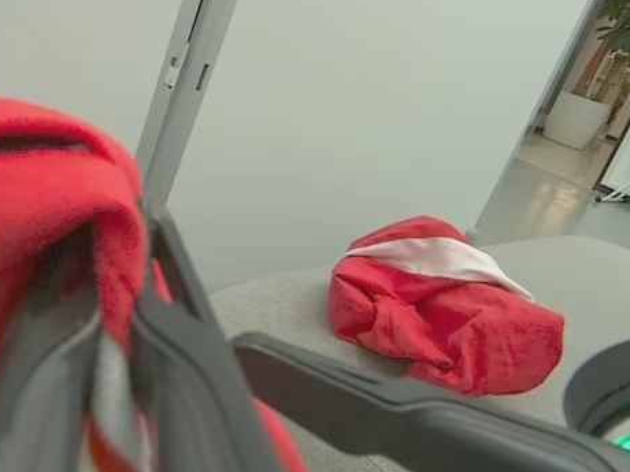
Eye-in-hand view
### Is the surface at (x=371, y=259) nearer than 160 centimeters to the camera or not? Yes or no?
Yes.

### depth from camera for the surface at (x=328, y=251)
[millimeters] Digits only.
1265

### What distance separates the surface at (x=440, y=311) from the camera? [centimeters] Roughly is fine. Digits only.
60

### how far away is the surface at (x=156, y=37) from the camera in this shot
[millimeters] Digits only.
744

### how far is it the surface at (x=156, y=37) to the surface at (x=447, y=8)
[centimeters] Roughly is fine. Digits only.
57

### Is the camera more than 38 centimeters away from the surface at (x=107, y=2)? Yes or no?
Yes.

